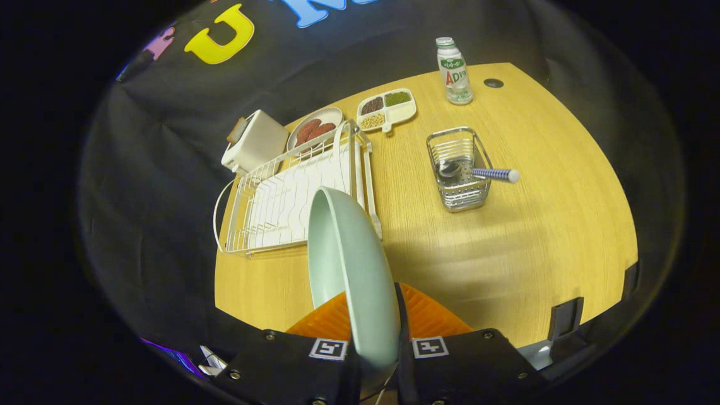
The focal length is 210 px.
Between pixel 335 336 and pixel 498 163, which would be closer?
pixel 335 336

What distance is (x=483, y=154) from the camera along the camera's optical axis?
23.3cm

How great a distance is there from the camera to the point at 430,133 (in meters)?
0.394

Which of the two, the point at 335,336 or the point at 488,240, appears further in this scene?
the point at 488,240

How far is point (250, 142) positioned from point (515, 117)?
2.163 ft

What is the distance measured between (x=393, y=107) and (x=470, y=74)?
287 mm

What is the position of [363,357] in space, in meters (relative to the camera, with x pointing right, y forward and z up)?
(-0.001, 0.065, -0.076)

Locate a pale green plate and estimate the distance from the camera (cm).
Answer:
[351, 266], 9.1 cm

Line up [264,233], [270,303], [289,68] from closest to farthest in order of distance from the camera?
1. [270,303]
2. [264,233]
3. [289,68]

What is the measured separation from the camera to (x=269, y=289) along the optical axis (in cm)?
42.2

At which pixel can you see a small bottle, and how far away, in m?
(455,72), 0.298 m

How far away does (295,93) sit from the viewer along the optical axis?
65.3 centimetres

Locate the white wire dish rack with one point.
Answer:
(288, 203)

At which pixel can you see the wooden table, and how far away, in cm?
(541, 254), 19.7 cm

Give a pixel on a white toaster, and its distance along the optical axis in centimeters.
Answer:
[254, 140], 51.1 centimeters

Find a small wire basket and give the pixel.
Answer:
[458,171]

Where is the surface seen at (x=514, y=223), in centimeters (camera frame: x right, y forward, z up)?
(22.6, 24.2, -3.5)

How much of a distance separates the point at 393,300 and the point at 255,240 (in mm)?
514

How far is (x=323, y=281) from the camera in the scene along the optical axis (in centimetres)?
23.5

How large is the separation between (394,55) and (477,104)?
38.0 centimetres

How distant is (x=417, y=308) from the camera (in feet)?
0.314

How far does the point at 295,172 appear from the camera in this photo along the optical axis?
1.690ft

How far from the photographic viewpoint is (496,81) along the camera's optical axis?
0.371 m
